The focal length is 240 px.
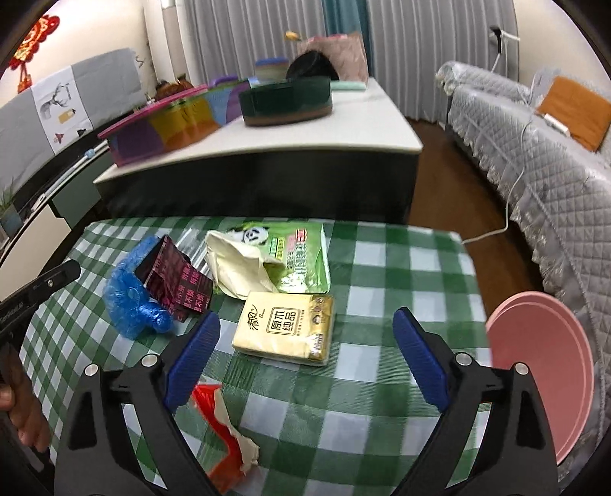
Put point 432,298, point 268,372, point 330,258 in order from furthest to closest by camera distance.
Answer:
1. point 330,258
2. point 432,298
3. point 268,372

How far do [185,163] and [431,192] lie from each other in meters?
0.929

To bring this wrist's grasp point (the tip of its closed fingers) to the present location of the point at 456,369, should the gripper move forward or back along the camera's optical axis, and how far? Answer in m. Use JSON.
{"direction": "back", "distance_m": 0.069}

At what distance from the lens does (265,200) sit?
0.283 metres

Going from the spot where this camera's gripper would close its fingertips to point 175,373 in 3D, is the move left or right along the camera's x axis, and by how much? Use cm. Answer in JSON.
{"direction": "left", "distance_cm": 4.4}

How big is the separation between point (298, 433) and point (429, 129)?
197.6 cm

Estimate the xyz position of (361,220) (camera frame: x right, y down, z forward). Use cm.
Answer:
(6.8, -3.6, 27.6)

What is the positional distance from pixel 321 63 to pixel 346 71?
136 millimetres

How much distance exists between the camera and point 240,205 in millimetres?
297

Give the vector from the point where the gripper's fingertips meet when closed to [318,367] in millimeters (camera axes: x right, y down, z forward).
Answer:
(9, 54, 36)

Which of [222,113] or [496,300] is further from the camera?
[496,300]

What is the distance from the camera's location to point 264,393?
6.05 inches

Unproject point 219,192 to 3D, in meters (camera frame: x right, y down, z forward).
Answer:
(-0.113, -0.076, 0.289)

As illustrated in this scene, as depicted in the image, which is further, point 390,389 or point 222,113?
point 222,113

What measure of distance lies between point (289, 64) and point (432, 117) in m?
1.617

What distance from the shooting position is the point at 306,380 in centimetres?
15.9

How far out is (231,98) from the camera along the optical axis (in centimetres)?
34.5

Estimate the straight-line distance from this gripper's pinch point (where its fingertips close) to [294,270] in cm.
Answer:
10.0

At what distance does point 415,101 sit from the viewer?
1.530m

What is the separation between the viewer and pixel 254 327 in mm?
168

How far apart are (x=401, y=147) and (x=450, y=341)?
0.610 ft

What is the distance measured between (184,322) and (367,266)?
0.635 ft

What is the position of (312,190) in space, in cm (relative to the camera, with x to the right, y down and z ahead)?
(0.9, -6.7, 25.9)

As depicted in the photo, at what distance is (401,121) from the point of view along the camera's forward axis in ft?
0.886

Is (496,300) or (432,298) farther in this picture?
(496,300)

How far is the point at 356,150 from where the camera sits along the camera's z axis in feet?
0.703

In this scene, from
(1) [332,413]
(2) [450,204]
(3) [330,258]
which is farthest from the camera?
(2) [450,204]
